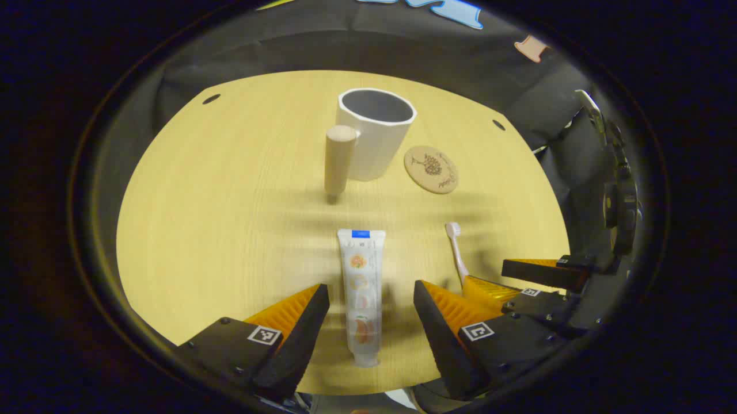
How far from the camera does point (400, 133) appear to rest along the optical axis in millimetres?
160

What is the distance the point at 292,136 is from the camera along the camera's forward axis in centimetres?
24.6

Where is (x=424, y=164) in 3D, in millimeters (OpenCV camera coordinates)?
(87, -80, 269)

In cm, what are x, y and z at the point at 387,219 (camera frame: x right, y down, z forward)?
(2.3, 1.4, 21.7)

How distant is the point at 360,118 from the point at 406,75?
55.6 centimetres

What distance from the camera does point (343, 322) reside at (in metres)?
0.157

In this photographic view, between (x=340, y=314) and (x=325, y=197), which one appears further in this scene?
(x=325, y=197)

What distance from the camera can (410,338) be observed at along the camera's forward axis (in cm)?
16.1

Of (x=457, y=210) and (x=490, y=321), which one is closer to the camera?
(x=490, y=321)

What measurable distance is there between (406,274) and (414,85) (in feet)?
1.893

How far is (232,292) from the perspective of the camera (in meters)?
0.139

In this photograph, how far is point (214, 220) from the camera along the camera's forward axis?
0.551ft

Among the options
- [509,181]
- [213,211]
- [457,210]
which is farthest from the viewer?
[509,181]

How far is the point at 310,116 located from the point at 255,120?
107 millimetres

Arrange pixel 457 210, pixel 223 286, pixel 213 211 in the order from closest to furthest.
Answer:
pixel 223 286 < pixel 213 211 < pixel 457 210

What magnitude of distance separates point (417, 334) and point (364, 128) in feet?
0.856

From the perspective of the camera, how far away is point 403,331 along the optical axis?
0.164 meters

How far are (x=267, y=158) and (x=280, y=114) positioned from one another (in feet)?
0.422

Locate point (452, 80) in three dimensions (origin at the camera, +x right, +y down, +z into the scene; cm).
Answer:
(30.7, -53.3, 44.9)

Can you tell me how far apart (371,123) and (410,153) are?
0.146 m

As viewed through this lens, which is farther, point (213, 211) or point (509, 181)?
point (509, 181)

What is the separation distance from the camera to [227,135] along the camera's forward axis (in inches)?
8.84

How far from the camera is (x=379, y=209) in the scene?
22.1cm
